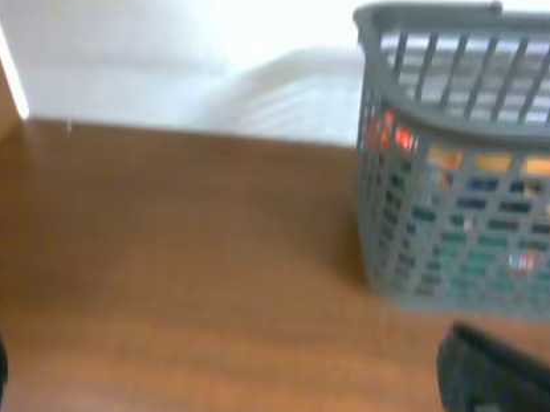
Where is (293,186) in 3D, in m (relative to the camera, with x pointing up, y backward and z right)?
(0.032, -0.691, 0.028)

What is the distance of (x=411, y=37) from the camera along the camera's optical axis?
54.3 cm

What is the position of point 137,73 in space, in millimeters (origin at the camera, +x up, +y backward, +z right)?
(234, -733, -243)

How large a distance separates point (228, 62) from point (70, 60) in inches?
11.24

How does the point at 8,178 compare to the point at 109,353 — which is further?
the point at 8,178

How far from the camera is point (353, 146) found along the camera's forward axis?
79.1cm

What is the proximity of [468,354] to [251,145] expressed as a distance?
699mm

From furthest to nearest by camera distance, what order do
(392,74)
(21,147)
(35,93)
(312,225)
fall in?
(35,93)
(21,147)
(312,225)
(392,74)

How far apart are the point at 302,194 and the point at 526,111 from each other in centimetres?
31.9

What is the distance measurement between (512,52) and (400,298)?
333 mm

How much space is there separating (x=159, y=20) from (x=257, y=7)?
16.1cm

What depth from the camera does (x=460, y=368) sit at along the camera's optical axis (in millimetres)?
92

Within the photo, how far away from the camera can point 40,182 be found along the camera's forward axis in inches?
25.59

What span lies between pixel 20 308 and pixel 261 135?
0.49m

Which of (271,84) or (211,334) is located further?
(271,84)

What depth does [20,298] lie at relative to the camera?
1.603 feet

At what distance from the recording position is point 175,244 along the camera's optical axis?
22.69 inches

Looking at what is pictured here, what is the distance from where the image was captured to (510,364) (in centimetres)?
8.0

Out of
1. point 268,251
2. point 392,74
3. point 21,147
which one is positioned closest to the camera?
point 392,74

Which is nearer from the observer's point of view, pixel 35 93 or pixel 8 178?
pixel 8 178

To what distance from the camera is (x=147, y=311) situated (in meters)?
0.49

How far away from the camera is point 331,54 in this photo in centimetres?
69.0

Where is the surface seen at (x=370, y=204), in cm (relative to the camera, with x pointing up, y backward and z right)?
(0.2, -49.3, 10.5)
